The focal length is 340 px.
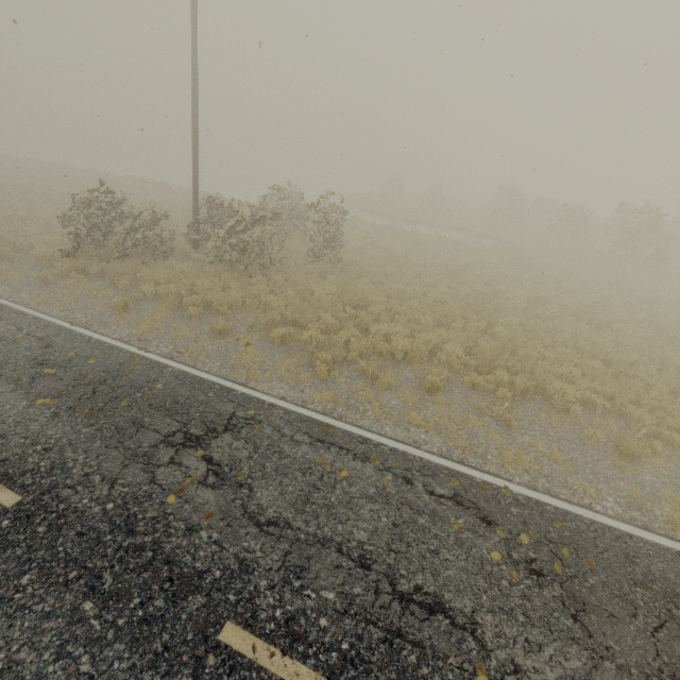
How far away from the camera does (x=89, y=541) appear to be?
4.39m

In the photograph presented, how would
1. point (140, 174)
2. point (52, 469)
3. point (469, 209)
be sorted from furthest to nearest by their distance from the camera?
1. point (140, 174)
2. point (469, 209)
3. point (52, 469)

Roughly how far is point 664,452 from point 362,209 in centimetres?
2807

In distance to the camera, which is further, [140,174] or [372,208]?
[140,174]

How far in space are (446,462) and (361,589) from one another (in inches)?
108

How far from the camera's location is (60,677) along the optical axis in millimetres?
3320

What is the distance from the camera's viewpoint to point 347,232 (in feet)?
69.6

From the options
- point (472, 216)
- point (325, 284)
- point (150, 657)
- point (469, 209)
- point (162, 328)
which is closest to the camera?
point (150, 657)

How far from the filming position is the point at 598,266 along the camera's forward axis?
19031mm

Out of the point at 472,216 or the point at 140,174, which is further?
the point at 140,174

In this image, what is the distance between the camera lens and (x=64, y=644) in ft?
11.6

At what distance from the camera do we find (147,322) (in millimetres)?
9570

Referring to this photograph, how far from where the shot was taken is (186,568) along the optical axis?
4.22 meters

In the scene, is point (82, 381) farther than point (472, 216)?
No

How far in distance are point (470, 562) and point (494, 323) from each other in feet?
27.1

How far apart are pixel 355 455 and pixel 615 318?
41.1ft

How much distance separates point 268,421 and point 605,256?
23904mm

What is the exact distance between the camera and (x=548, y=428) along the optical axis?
7512mm

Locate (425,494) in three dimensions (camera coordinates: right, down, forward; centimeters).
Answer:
(139, 252, 554)

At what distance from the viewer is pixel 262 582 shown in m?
4.17

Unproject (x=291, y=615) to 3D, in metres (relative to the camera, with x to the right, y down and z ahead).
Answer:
(-0.56, 3.17, 3.91)
